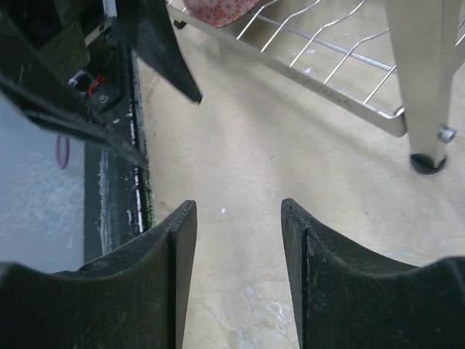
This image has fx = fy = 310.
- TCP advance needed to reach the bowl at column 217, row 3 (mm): 232
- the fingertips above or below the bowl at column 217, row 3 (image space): below
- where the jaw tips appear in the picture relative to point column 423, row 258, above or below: above
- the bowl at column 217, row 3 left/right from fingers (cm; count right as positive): -2.0
